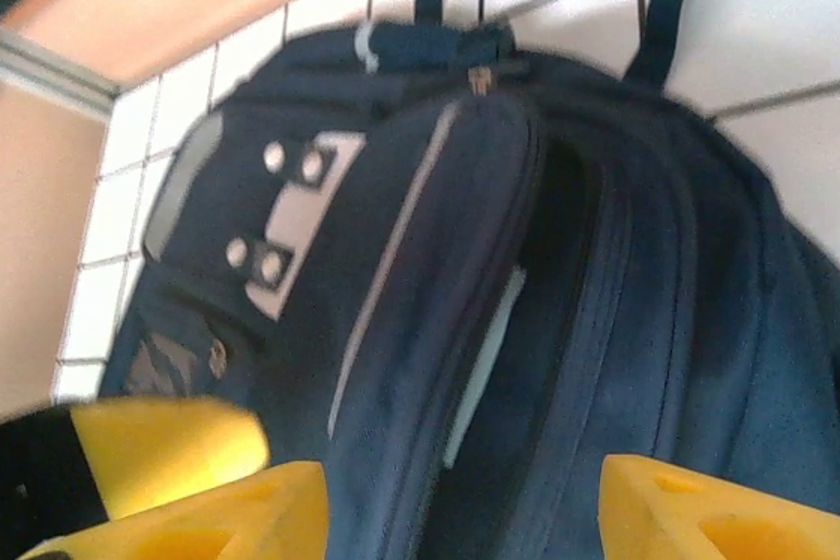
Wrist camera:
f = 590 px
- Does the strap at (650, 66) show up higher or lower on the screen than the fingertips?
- higher
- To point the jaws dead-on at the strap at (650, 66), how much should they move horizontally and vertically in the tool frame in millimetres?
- right 96 millimeters, then up 33 millimeters
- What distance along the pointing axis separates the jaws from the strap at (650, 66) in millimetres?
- roughly 236 millimeters
